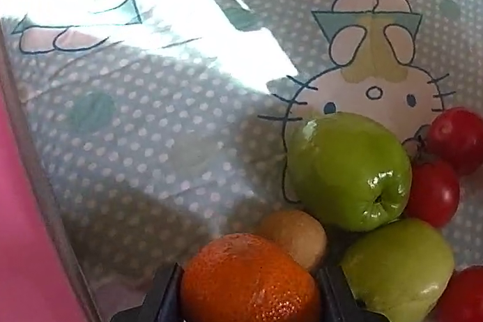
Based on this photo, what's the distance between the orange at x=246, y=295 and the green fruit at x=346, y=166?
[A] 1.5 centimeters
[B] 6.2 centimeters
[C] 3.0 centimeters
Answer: B
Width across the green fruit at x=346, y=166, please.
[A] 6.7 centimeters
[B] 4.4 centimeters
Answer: B
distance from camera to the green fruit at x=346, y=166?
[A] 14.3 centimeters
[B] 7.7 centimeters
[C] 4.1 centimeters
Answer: A
